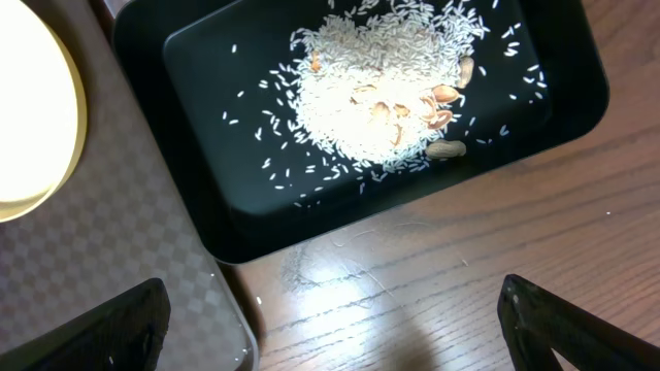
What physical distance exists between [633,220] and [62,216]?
1.492ft

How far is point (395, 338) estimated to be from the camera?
0.901ft

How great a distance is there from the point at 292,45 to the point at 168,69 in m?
0.10

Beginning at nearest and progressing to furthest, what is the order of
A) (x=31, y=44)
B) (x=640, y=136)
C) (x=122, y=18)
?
(x=122, y=18) → (x=640, y=136) → (x=31, y=44)

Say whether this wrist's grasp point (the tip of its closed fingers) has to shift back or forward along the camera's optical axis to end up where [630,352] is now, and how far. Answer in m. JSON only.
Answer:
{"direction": "back", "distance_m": 0.039}

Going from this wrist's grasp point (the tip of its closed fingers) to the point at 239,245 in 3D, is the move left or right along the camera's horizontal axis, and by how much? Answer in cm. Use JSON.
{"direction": "left", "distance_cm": 6.6}

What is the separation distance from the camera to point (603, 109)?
200 millimetres

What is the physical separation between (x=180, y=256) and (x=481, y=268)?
0.798ft

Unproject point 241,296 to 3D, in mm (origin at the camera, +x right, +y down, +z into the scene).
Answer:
(-72, 94, 281)

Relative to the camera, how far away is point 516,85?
23.6 centimetres

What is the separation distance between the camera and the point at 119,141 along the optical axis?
269 mm

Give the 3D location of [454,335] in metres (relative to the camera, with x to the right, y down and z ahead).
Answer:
(0.103, 0.123, 0.270)

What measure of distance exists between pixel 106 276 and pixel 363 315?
22.4 cm

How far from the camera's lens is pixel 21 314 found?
0.990ft

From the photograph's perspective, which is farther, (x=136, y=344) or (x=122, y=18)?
(x=122, y=18)

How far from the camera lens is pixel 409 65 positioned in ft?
0.78

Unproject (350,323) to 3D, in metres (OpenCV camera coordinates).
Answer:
(0.019, 0.115, 0.276)

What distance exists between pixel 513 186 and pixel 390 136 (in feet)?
0.33

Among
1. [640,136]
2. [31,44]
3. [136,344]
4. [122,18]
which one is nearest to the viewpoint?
[136,344]

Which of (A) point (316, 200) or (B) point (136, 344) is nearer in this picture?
(B) point (136, 344)

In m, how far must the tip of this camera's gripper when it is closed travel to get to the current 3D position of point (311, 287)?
0.19

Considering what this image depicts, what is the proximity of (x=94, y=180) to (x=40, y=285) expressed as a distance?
0.373 ft

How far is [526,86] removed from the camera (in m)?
0.23

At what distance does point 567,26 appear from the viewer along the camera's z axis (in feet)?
0.67

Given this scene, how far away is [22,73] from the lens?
0.27 meters

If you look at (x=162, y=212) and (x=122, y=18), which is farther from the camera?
(x=162, y=212)

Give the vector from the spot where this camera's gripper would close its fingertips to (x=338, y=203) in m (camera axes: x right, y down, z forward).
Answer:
(0.009, -0.020, 0.163)
